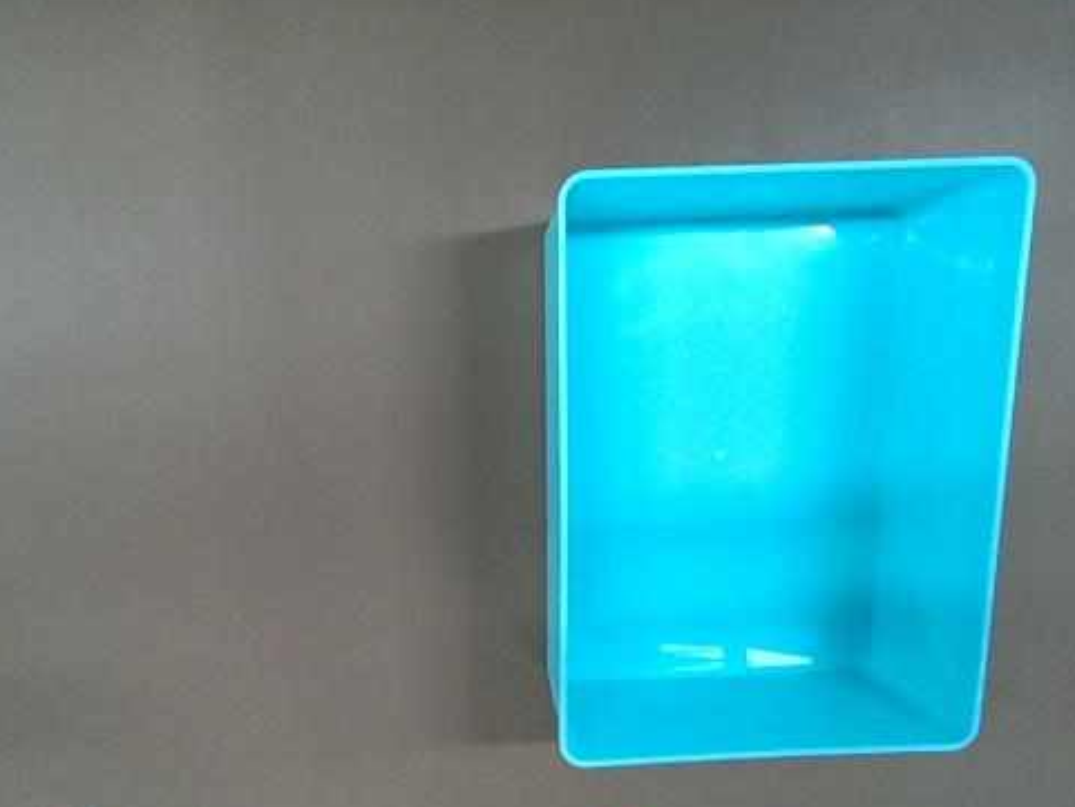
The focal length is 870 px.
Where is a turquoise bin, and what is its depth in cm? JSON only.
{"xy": [781, 340], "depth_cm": 53.8}
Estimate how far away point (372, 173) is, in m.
0.517
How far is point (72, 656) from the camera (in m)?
0.575
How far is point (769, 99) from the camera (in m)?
0.512
